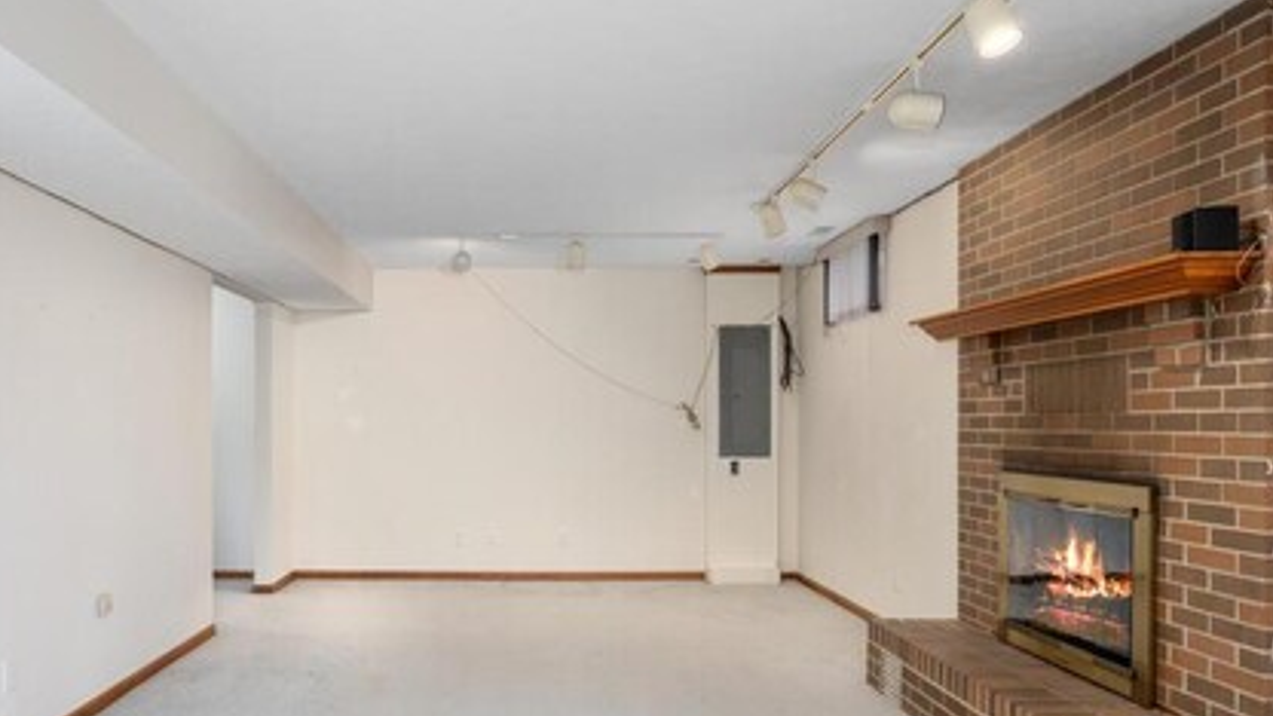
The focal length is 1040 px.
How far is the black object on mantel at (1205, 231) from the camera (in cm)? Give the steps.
Opposite edges: (1169, 227), (1240, 227)
Physical span ≈ 19.7 cm
Span in the image = 1240 - 1169 = 71 px
Depth = focal length · physical span / span in the image = 1040 · 19.7 / 71 = 288.6 cm
